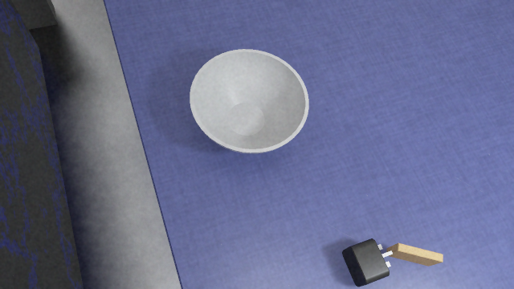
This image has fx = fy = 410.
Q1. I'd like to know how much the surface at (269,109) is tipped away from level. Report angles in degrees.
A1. ~40°

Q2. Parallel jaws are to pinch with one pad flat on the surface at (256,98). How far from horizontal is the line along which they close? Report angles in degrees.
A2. ~50°

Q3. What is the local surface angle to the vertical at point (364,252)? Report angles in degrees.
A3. ~90°

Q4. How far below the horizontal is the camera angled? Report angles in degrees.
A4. ~65°

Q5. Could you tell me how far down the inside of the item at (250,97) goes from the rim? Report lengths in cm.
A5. ~6 cm

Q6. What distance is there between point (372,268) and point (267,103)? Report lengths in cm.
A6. ~26 cm

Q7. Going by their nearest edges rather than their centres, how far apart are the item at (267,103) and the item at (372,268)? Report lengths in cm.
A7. ~14 cm

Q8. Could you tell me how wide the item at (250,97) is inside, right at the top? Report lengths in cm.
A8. ~14 cm

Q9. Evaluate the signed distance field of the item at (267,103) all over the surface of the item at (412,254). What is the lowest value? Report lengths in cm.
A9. ~18 cm

